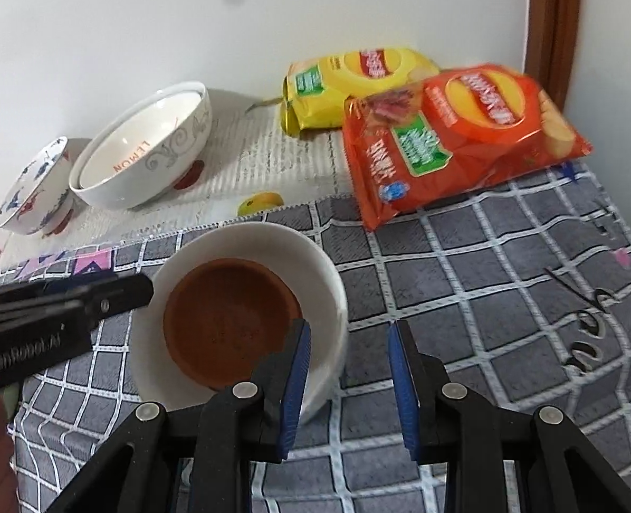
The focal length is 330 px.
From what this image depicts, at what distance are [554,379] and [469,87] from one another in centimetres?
21.1

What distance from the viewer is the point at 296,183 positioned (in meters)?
0.277

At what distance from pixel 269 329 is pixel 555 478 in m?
0.149

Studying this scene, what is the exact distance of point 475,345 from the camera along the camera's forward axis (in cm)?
16.3

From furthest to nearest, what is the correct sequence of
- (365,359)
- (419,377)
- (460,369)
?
(365,359), (460,369), (419,377)

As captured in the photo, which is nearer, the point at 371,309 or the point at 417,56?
the point at 371,309

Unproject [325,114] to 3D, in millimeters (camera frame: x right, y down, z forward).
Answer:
(8, -134, 287)

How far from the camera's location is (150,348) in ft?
0.526

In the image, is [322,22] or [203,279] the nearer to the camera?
[203,279]

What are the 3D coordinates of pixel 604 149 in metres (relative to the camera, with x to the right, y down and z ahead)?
(0.370, -0.138, 0.278)

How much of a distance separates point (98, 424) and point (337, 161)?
30.4 cm

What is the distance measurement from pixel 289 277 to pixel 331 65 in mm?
241

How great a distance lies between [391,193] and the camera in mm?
202

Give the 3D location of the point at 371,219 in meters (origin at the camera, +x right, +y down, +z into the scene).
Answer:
(0.036, -0.024, 0.210)

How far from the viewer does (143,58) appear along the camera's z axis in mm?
332

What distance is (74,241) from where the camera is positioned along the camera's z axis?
33.6cm

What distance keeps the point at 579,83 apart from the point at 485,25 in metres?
0.153

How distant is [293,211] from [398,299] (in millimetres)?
107

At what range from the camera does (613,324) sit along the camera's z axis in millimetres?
126

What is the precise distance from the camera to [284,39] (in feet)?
1.113

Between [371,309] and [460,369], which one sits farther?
[371,309]

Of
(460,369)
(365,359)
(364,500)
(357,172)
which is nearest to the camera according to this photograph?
(364,500)

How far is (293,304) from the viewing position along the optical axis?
0.162 m
